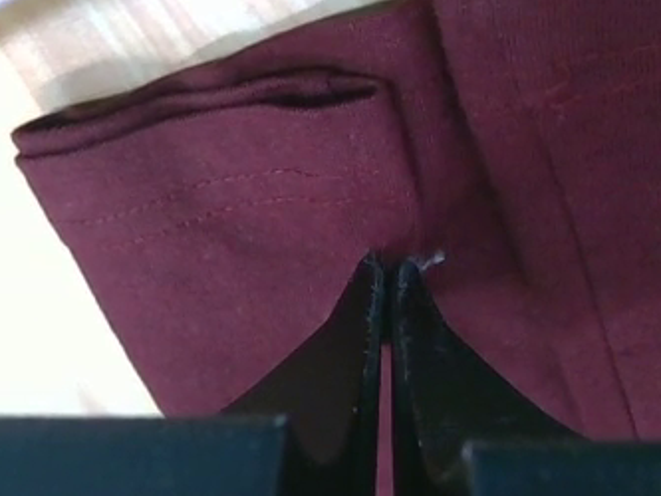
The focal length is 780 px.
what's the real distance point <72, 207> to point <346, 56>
3 in
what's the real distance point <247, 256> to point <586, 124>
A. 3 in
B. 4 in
A
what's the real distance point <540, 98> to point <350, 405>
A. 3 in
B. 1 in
A
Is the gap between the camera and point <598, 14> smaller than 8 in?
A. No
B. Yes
B
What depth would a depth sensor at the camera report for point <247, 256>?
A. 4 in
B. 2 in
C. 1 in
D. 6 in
D
